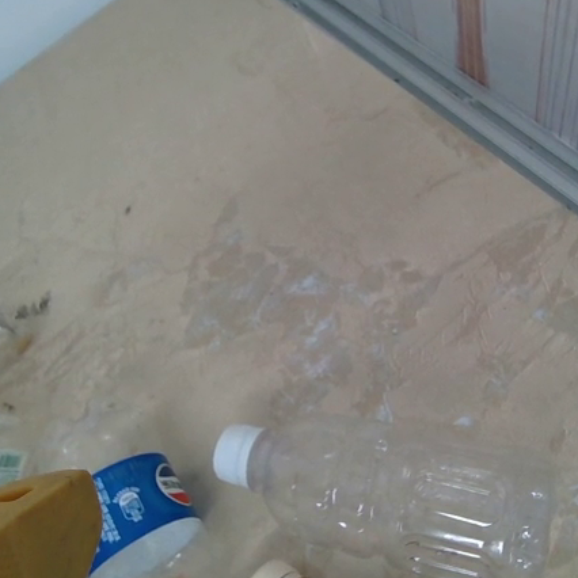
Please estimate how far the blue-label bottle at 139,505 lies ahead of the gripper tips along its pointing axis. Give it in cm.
~11.8 cm

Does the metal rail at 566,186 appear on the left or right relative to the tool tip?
right

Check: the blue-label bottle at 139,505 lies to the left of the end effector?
yep

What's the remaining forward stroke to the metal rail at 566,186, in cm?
~29.7 cm

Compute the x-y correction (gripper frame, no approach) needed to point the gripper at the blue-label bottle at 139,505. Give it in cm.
11.0 cm to the left, then 13.2 cm down

